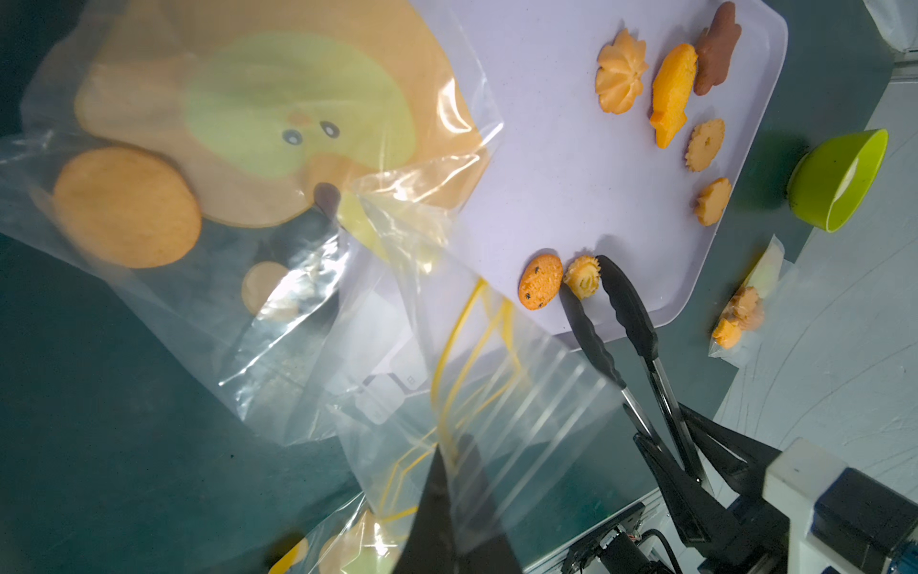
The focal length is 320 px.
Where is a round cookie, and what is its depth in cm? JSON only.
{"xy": [127, 206], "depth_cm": 12.0}
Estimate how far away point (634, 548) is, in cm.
54.8
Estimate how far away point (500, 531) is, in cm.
6.3
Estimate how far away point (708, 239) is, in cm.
34.1
